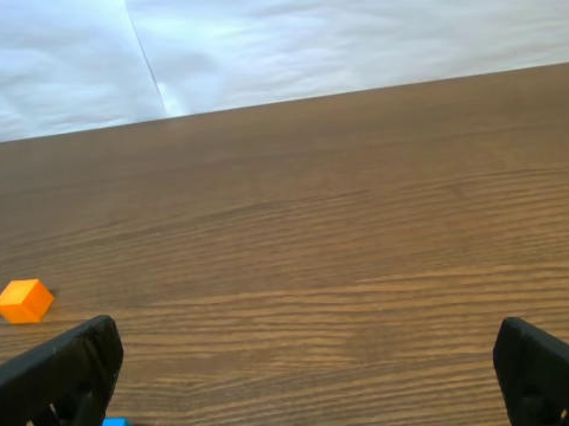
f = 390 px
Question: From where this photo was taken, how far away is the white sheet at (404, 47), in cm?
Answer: 56.6 cm

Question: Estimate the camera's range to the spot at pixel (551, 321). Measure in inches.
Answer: 10.1 in

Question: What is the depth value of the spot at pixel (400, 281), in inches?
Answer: 12.1 in

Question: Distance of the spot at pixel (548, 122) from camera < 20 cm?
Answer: no

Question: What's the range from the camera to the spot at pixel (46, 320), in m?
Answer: 0.340 m

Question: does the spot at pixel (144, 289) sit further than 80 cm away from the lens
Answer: no

